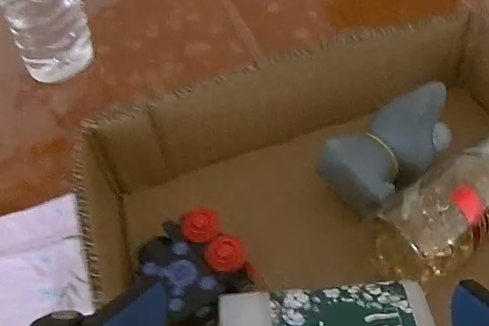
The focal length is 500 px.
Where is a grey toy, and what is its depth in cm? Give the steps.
Pixel: (365, 169)
Edges: (333, 189), (444, 103)
Size in the image = √((444 - 333)² + (189 - 103)²) = 140 px
Actual size ≈ 7.4 cm
Depth = focal length · actual size / size in the image = 500 · 7.4 / 140 = 26.4 cm
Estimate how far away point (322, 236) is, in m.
0.267
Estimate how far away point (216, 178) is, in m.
0.290
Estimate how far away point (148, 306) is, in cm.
12.4
